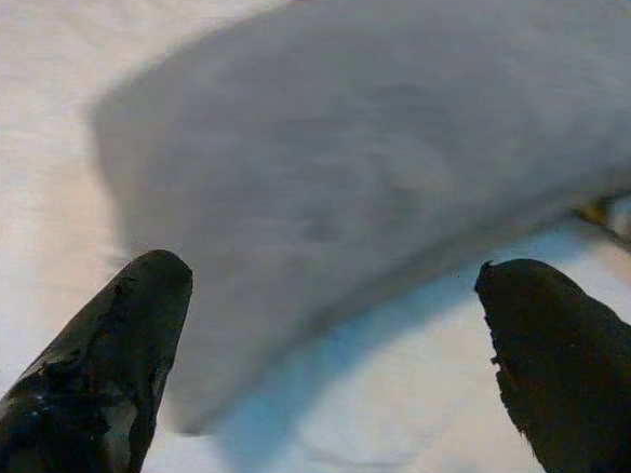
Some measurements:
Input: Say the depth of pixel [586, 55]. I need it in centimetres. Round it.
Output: I'd estimate 25 centimetres.
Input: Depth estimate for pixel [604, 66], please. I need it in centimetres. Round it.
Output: Looks like 25 centimetres.
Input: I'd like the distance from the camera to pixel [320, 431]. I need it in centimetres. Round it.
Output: I'd estimate 24 centimetres.
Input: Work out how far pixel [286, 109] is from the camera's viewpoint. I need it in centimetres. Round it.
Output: Looks like 20 centimetres.
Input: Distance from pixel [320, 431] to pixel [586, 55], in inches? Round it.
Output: Straight line: 10 inches.
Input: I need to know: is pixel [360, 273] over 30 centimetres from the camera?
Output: no
